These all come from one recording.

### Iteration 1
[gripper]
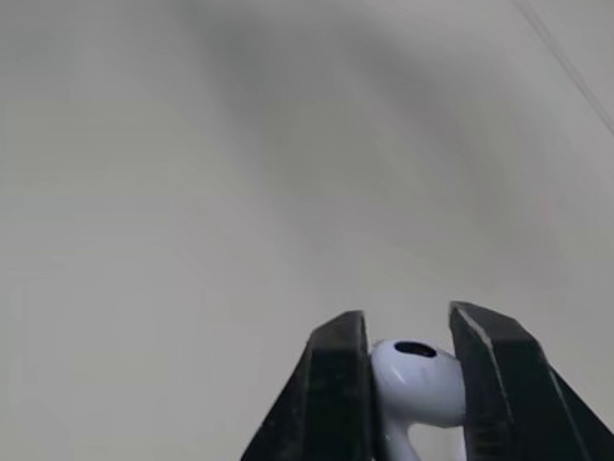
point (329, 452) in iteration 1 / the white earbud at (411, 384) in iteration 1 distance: 2.3 centimeters.

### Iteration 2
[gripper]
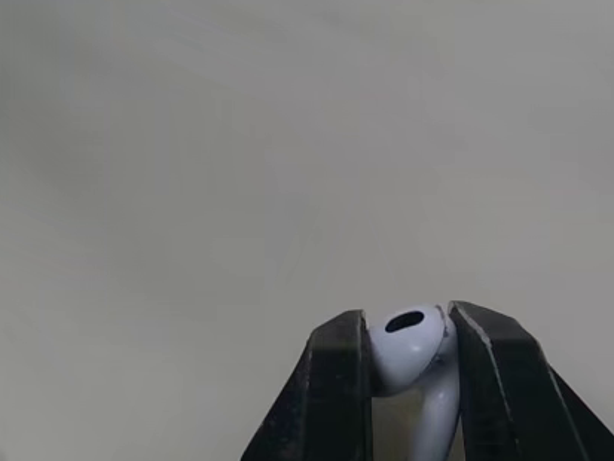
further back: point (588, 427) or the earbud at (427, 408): The earbud at (427, 408).
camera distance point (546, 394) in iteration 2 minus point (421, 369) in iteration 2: -2.1 centimeters.
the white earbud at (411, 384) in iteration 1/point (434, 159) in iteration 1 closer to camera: The white earbud at (411, 384) in iteration 1.
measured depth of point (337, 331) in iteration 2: 7.9 centimeters.
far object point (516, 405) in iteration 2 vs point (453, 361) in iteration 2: Point (453, 361) in iteration 2.
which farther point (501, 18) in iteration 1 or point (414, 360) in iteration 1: Point (501, 18) in iteration 1.
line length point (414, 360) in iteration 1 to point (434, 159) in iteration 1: 20.2 centimeters.
